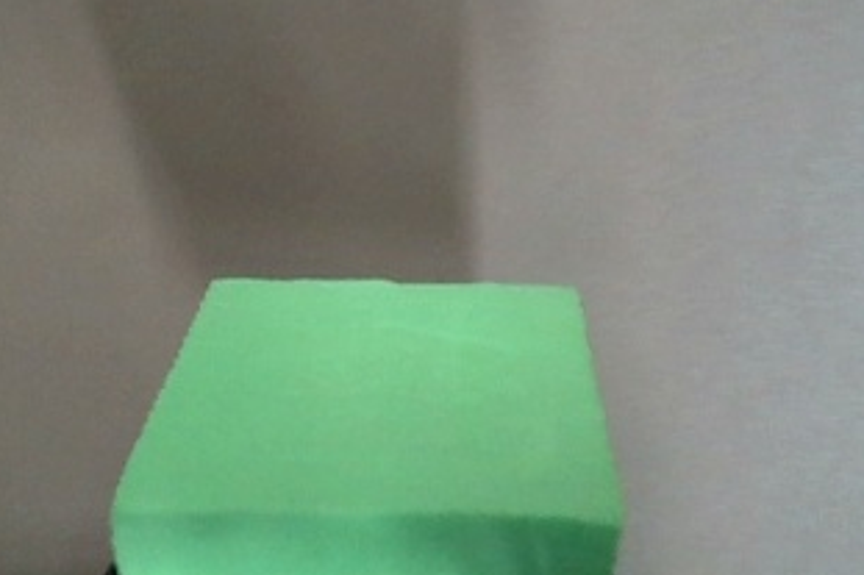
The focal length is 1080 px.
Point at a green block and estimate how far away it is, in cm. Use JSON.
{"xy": [368, 512], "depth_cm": 12.2}
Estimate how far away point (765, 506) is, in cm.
25.5
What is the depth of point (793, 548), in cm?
25.7
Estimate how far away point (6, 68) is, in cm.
24.4
